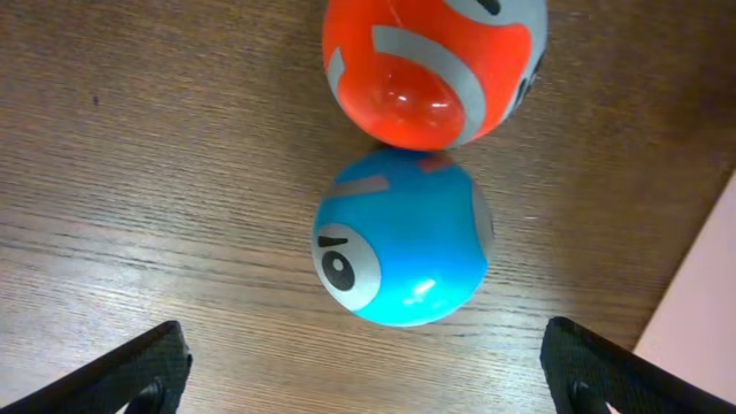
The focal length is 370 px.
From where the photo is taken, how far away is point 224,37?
0.14m

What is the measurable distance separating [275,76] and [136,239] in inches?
3.94

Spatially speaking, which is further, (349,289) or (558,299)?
(558,299)

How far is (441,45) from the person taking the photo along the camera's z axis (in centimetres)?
8.3

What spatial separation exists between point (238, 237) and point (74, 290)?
9.2 cm

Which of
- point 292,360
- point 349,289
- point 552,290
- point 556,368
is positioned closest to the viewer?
point 556,368

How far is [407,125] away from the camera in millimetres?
97

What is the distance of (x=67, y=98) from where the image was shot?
0.489 feet

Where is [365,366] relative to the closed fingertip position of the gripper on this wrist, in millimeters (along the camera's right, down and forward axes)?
(-1, 48, 96)

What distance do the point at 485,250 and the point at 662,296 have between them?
114 millimetres

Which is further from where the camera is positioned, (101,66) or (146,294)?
(146,294)

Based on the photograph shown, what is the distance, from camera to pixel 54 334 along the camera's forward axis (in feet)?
0.63

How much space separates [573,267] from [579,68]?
8.4cm

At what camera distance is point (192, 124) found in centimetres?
15.1

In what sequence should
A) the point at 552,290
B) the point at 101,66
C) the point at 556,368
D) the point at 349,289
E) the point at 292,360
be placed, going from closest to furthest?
the point at 556,368
the point at 349,289
the point at 101,66
the point at 552,290
the point at 292,360

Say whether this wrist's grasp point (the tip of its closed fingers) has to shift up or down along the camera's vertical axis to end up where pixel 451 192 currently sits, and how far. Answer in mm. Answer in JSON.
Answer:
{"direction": "up", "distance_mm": 38}

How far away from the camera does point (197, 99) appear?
0.482 feet

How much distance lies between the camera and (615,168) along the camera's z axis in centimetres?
14.9

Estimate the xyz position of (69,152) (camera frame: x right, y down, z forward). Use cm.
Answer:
(-12.7, -2.4, 15.7)

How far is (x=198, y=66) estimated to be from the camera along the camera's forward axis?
0.14 meters

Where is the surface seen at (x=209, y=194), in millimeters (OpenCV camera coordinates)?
(-69, -6, 161)

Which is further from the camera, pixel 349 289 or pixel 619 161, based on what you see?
pixel 619 161

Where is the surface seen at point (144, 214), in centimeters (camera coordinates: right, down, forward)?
(-10.0, 0.3, 16.6)

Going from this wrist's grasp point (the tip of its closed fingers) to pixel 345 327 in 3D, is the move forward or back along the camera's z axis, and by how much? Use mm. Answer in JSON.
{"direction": "forward", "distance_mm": 88}

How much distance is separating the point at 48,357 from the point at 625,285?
0.963ft

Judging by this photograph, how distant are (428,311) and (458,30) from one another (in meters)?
0.07

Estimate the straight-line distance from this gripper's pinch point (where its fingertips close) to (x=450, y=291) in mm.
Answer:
29
